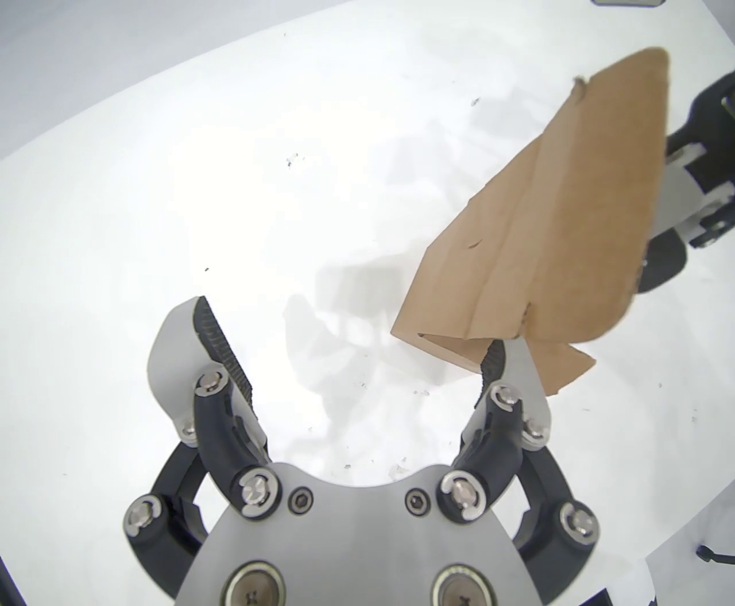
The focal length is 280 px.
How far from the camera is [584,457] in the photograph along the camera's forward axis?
0.721 ft

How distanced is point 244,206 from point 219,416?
0.647ft

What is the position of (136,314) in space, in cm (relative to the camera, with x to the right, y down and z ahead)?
(-17.6, 0.4, 21.2)

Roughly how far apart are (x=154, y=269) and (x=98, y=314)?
2.28 inches

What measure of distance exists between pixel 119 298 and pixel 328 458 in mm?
209

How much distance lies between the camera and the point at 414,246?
0.748ft

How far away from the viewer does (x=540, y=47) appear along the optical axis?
24.9cm

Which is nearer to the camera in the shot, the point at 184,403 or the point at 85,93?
the point at 184,403

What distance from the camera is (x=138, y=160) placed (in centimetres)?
22.2

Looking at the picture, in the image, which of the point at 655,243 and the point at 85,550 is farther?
the point at 85,550

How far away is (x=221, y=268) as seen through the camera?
219 mm

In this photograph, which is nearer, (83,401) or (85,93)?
(83,401)

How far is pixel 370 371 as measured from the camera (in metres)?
0.22

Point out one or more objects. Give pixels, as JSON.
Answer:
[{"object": "carton", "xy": [545, 229]}]

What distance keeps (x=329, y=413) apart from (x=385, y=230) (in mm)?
154

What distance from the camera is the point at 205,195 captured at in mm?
222

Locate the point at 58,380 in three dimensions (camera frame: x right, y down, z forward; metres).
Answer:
(-0.241, 0.057, 0.204)

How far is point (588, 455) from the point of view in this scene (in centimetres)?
22.0
